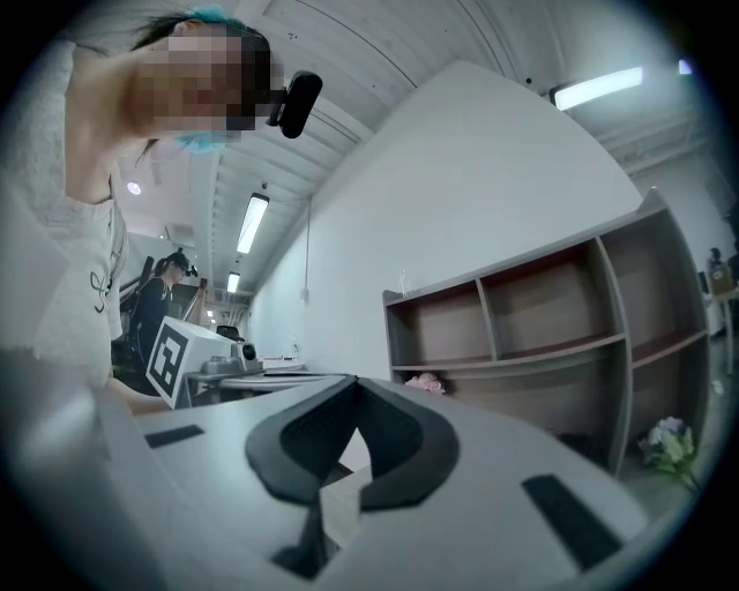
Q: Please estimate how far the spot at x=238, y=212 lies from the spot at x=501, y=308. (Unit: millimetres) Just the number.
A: 2811
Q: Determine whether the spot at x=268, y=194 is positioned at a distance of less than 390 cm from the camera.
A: yes
